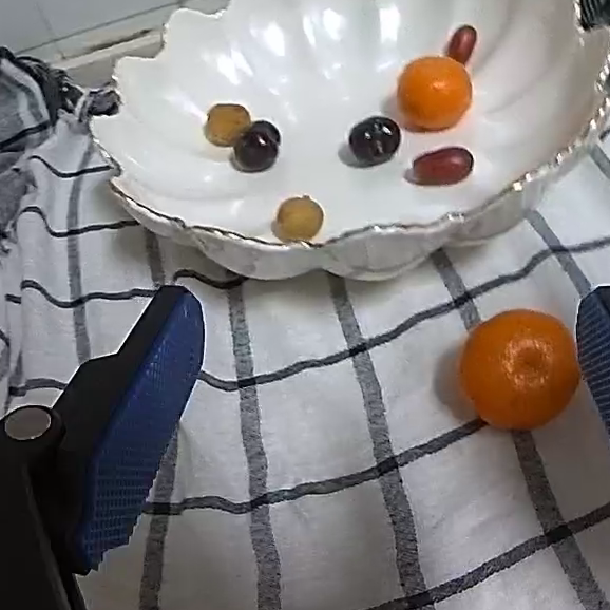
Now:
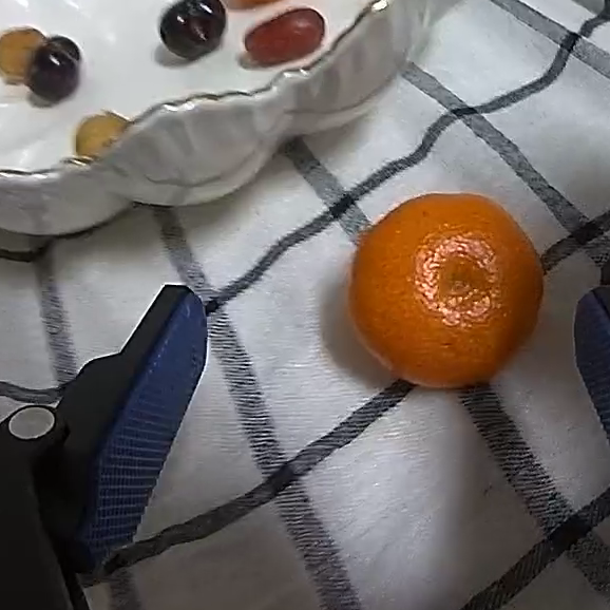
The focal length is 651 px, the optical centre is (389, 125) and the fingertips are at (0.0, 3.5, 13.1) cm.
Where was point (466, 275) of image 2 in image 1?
[533, 362]
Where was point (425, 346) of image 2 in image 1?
[498, 400]
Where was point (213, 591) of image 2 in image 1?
[325, 528]
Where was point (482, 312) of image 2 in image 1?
[538, 386]
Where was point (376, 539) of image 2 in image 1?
[437, 513]
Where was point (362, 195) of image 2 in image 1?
[477, 295]
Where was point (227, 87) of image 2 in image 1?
[409, 214]
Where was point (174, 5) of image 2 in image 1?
[363, 123]
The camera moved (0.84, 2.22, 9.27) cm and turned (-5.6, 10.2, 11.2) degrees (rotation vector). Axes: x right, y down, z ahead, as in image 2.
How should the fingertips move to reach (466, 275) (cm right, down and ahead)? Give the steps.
Same point in image 1: (533, 362)
Lens distortion: too large to triangulate
Depth by eye: about 13.9 cm
Right of the camera = (x - centre x) * depth / focal length = (466 - 389) * 13.9 / 651 = 1.6 cm
Down from the camera = (y - centre y) * depth / focal length = (275 - 125) * 13.9 / 651 = 3.2 cm
From the fingertips = (right, down, depth) - fingertips = (1.6, 3.2, 13.9) - (0.0, 3.5, 13.1) = (1.6, -0.3, 0.8) cm
Would the fingertips close on that exact spot? maybe
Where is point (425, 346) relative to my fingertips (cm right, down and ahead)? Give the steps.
Same point in image 1: (498, 400)
Lens distortion: too large to triangulate
Depth by eye: about 13.4 cm
Right of the camera: about 0.8 cm
Down from the camera: about 4.7 cm
From the fingertips = (right, down, depth) - fingertips = (0.8, 4.7, 13.4) - (0.0, 3.5, 13.1) = (0.8, 1.2, 0.3) cm
Would the fingertips close on that exact spot? maybe
